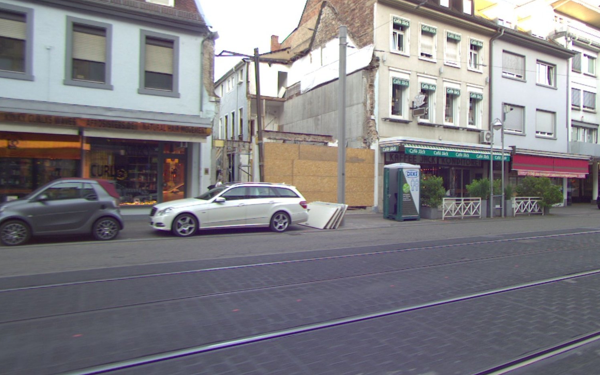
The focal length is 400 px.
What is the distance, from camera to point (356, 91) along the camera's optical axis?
2017cm

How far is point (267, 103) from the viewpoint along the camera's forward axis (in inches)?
1188

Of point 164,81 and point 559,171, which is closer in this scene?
point 164,81

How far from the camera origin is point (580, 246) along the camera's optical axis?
8349mm

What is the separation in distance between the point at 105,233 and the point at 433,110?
56.2ft

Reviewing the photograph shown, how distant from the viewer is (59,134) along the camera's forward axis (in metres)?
13.6

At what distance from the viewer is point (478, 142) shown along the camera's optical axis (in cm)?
2078

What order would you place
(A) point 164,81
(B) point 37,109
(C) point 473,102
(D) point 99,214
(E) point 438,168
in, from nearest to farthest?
(D) point 99,214 < (B) point 37,109 < (A) point 164,81 < (C) point 473,102 < (E) point 438,168

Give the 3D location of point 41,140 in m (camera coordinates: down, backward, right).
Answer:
(-1.48, -13.37, -8.38)

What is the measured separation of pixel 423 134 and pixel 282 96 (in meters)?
11.4

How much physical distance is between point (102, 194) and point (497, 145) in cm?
1976

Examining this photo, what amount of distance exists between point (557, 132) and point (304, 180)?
20.6 metres

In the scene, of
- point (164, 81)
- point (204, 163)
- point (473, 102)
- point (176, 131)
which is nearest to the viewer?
point (176, 131)

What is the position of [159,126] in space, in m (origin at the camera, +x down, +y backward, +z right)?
(-1.96, -13.37, -4.64)

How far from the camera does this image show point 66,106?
1224 cm

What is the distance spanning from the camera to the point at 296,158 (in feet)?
57.8

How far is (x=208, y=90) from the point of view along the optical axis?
16.0 m

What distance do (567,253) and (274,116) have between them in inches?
977

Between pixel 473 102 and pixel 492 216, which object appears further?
pixel 473 102

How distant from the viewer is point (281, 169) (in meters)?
17.3

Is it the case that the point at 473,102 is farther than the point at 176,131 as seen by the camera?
Yes

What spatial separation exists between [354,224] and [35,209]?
363 inches

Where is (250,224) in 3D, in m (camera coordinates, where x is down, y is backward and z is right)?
(1.07, -12.21, -1.48)
